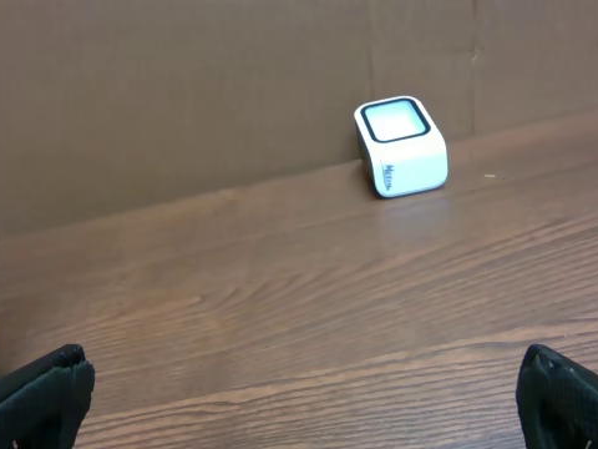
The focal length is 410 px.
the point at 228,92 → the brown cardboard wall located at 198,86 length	4.2 cm
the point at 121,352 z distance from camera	35.4 cm
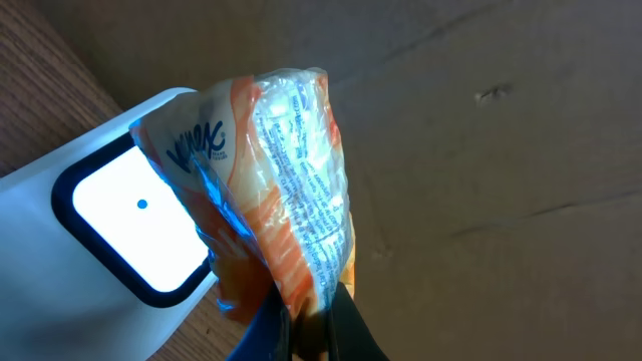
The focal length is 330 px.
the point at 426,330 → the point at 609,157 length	20.5 cm
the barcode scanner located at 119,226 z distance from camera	13.0 cm
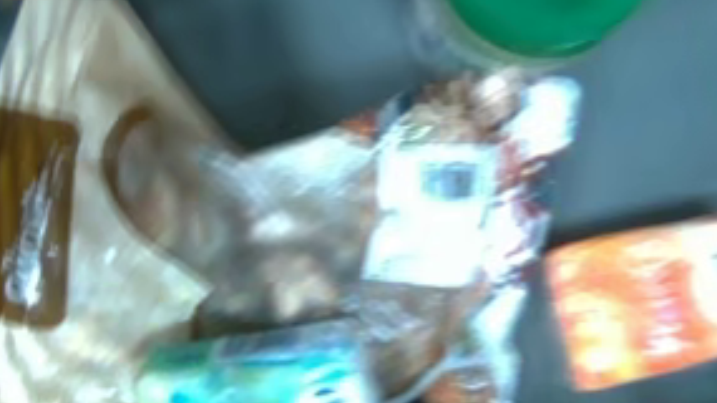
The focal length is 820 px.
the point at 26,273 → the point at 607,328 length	20.0 cm
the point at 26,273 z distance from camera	26.2 cm
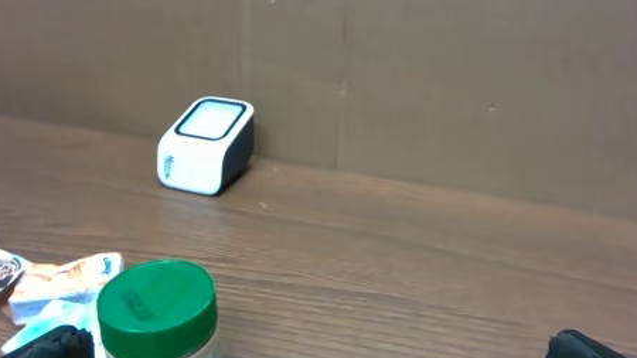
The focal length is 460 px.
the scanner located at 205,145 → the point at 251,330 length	26.2 cm
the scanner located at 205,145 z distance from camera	54.9 cm
